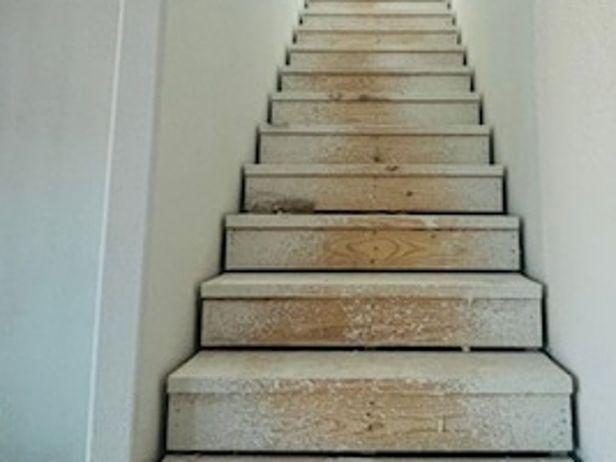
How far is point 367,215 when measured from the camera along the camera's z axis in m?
2.09

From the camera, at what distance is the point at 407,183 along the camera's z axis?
2.23 m

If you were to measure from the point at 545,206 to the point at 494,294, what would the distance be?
28 centimetres

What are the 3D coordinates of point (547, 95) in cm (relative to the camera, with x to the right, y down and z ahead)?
(65, -36, 155)

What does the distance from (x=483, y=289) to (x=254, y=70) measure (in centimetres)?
132

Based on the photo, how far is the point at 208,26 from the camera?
1773 mm

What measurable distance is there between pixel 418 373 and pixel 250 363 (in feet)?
1.40

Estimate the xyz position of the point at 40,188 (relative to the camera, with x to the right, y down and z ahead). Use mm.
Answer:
(-1458, -279, 3623)

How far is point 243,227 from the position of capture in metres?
2.07

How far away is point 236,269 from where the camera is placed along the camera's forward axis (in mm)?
2105

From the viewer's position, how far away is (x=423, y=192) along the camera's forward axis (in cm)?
222

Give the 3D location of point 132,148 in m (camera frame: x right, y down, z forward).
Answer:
(-0.38, -0.19, 1.40)

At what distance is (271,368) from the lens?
161cm

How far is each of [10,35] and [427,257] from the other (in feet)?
9.53

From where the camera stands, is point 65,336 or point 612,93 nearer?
point 612,93

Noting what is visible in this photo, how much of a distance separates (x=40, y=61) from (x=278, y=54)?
1.52 m

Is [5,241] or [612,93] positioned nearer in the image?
[612,93]

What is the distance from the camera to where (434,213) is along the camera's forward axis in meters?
2.21

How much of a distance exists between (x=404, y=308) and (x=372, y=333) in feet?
0.37

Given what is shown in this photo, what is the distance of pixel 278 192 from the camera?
2.28 metres

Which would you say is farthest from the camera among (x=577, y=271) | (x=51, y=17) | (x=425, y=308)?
(x=51, y=17)

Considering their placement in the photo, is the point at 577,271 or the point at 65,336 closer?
the point at 577,271

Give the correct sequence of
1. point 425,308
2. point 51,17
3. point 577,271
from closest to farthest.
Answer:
point 577,271
point 425,308
point 51,17
